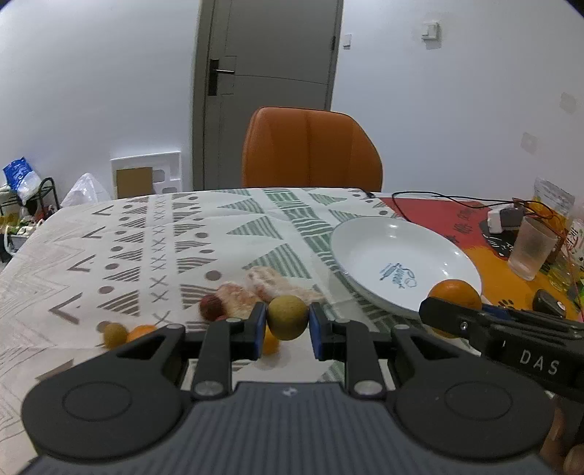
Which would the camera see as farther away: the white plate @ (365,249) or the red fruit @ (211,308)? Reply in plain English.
Of the white plate @ (365,249) and the red fruit @ (211,308), the more remote from the camera is the white plate.
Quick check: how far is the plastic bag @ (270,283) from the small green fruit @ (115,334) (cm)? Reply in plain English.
The plastic bag @ (270,283) and the small green fruit @ (115,334) are 16.1 cm apart.
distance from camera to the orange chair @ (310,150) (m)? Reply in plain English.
From the lens, the orange chair @ (310,150) is about 0.834 m away.
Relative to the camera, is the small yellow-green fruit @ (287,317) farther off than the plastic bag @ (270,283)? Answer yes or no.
no
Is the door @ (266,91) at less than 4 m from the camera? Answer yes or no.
yes
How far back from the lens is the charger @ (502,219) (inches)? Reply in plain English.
The depth of the charger @ (502,219) is 19.7 in.
